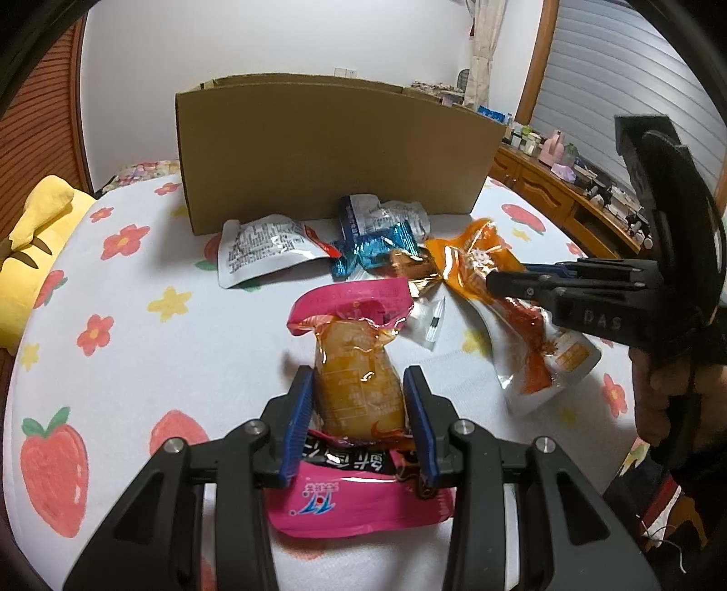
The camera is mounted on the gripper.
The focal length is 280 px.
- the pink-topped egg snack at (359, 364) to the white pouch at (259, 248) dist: 0.12 m
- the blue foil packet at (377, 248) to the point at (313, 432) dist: 0.14 m
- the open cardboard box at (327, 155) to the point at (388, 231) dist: 0.08 m
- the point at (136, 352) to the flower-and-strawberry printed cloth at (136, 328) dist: 0.02 m
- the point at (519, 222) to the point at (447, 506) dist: 0.38 m
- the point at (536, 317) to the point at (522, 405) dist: 0.06 m
